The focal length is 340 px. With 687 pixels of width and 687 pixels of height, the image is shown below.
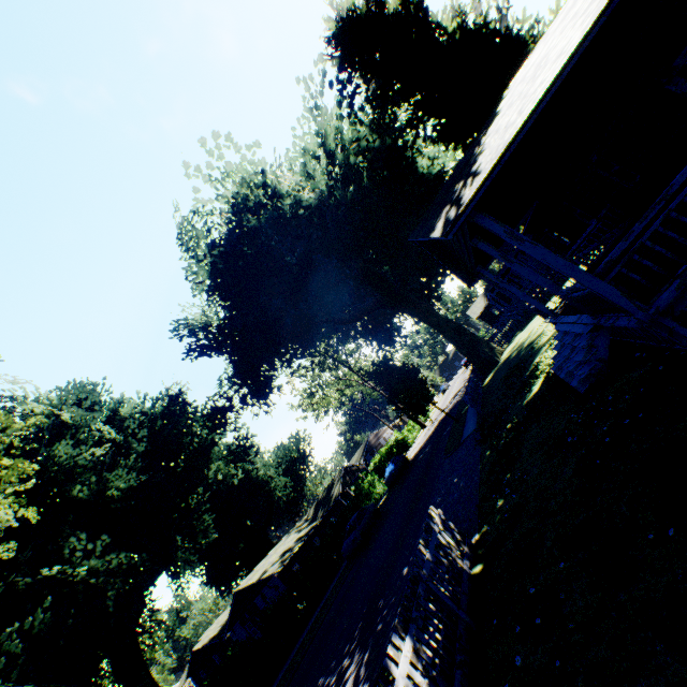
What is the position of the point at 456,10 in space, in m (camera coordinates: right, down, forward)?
(5.49, -16.15, 16.64)

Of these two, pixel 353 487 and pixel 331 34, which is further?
pixel 353 487

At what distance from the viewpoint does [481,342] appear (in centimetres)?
3073

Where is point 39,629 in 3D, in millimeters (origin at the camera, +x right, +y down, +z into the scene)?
(-15961, 15004, 18016)

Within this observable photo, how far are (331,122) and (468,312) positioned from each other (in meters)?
54.2

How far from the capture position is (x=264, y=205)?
25703 mm

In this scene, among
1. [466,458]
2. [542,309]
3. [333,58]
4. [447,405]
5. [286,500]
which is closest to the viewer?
[542,309]

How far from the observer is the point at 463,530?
30.5 ft

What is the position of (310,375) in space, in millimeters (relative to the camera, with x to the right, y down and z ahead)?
(-5743, 5554, 60250)

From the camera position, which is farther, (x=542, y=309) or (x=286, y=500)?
(x=286, y=500)

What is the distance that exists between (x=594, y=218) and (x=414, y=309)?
17.6m

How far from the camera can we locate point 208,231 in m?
29.1

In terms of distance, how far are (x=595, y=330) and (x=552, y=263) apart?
134 inches

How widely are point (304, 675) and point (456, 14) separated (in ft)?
98.3

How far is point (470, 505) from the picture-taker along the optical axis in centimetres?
1023

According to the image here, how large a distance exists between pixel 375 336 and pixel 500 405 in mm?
22800

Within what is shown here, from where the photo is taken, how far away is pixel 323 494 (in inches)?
1932

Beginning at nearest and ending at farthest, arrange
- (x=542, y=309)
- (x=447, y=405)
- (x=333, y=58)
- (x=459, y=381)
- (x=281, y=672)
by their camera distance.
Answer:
1. (x=542, y=309)
2. (x=281, y=672)
3. (x=333, y=58)
4. (x=447, y=405)
5. (x=459, y=381)

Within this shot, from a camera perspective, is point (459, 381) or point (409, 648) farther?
point (459, 381)

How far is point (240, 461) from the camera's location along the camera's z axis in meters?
33.5

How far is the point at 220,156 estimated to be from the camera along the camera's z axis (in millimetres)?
26188

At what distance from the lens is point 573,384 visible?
9188 mm

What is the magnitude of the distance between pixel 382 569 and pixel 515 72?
23.8 m
